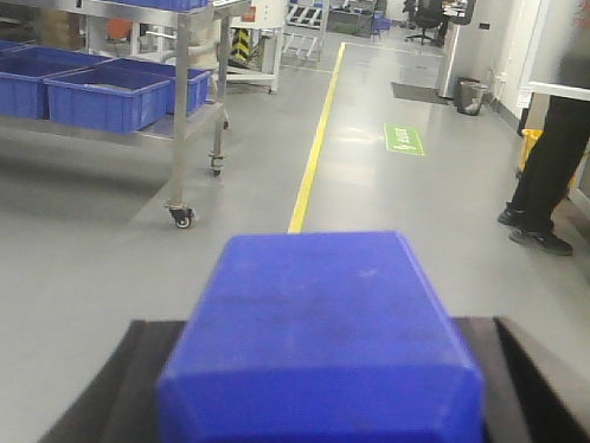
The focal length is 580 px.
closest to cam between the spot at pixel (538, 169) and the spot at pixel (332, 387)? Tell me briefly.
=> Closer: the spot at pixel (332, 387)
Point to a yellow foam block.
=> No yellow foam block in view, so I can't say.
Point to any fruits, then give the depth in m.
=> I can't spot any fruits.
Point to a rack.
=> (177, 88)
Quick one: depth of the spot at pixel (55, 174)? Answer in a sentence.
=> The depth is 2.78 m.
